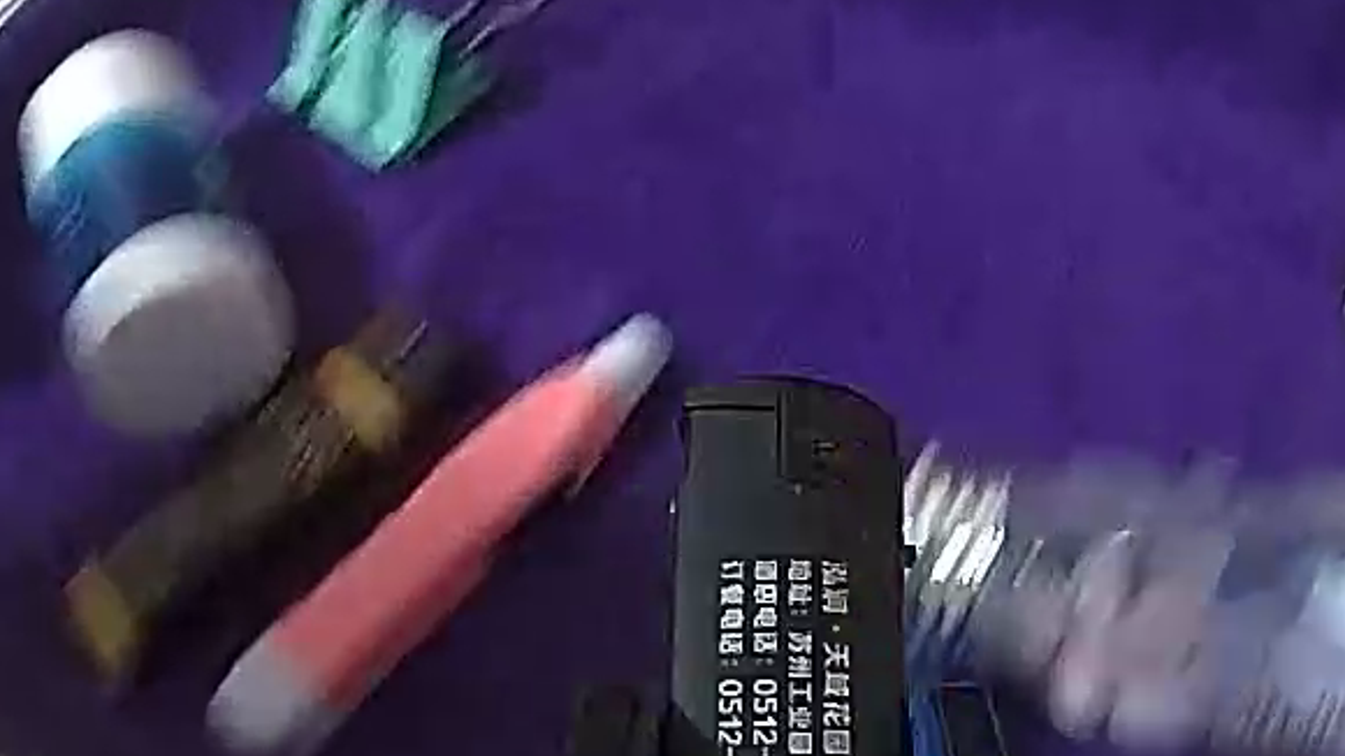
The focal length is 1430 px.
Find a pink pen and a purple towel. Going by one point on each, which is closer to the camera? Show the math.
Pink pen: pixel (543, 434), depth ≈ 21.3 cm
Purple towel: pixel (1019, 154), depth ≈ 24.9 cm
Comparison: 21.3 < 24.9
Answer: pink pen
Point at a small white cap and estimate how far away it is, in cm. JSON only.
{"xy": [182, 321], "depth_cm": 21.5}
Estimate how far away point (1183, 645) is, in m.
0.17
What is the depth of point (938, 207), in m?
0.24
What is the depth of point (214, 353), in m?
0.22
